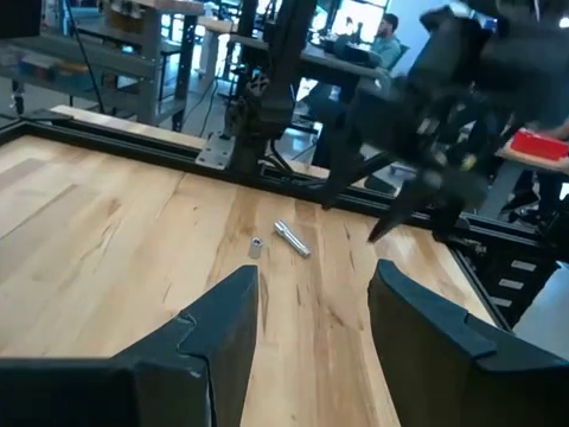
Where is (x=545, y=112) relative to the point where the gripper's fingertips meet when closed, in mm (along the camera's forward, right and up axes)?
(170, 181, 94)

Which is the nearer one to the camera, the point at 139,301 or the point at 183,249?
the point at 139,301

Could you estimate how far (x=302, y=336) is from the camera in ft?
1.256

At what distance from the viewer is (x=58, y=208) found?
469 millimetres

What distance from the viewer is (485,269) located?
27.89 inches

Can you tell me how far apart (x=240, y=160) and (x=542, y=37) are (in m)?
0.459

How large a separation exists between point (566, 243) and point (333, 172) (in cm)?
55.8

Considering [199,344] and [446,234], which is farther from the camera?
[446,234]

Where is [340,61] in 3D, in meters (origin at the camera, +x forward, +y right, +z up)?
(1.098, 0.160, 0.434)

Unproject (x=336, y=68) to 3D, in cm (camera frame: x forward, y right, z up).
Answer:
(108.0, 14.4, 40.7)

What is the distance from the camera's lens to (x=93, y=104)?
7.942 ft

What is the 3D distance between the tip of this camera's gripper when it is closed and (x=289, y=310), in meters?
0.314

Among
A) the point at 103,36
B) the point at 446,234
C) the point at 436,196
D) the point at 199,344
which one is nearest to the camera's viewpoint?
the point at 199,344

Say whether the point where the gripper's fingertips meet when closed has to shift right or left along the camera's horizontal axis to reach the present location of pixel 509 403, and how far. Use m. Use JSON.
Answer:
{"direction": "right", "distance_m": 0.021}

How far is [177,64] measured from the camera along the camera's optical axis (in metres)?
2.411

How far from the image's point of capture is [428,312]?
7.5 cm

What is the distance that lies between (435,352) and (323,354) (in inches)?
12.54

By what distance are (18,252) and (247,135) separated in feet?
1.205

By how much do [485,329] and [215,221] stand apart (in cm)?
48.5

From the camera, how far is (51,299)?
345 millimetres

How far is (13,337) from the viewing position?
11.87 inches

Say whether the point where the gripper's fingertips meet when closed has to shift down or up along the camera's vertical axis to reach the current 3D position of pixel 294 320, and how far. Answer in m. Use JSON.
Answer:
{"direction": "down", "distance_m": 0.092}

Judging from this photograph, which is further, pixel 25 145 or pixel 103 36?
pixel 103 36

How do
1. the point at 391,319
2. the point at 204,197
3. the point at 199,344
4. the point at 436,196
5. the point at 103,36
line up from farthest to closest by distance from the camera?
the point at 103,36
the point at 204,197
the point at 436,196
the point at 391,319
the point at 199,344

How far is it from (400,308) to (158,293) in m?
0.343

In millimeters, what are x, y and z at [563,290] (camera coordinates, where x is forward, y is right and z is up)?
(2410, 1763, -483)

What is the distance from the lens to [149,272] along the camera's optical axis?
0.410 m
